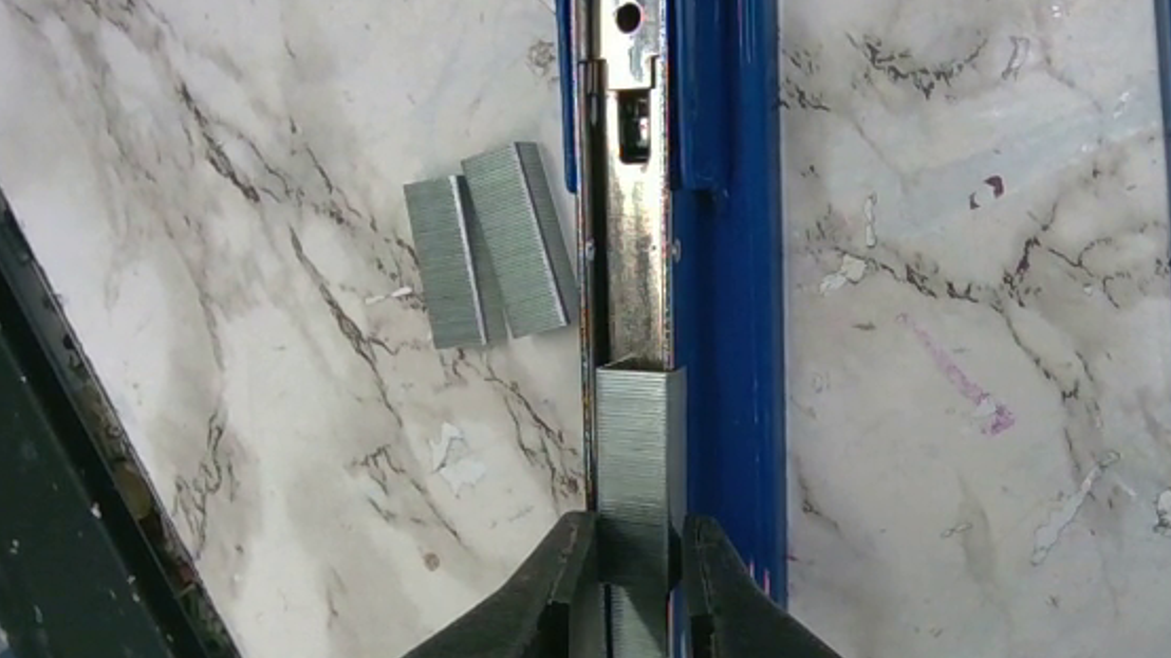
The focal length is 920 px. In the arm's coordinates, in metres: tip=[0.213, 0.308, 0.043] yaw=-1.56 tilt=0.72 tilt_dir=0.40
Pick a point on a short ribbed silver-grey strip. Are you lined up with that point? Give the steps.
Short ribbed silver-grey strip: pixel (508, 183)
Spot straight below the gripper: (647, 532)
Offset right in the image: about -0.035 m
Offset up in the image: about 0.056 m
Image right, in the arm's axes = (cos(yaw), sin(yaw)) = (cos(-1.56), sin(-1.56)) = (0.011, -1.000)
Image up, in the arm's axes = (-sin(yaw), cos(yaw)) = (1.000, 0.011)
Move = offset right * image right + offset up * image up = -0.035 * (0.011, -1.000) + 0.056 * (1.000, 0.011) = (0.056, 0.036) m
New position = tip + move = (0.213, 0.308) + (0.056, 0.036) = (0.269, 0.344) m
Length of the move = sqrt(0.056^2 + 0.036^2) = 0.067 m
Lined up (within 0.02 m)? 0.067 >= 0.02, so no
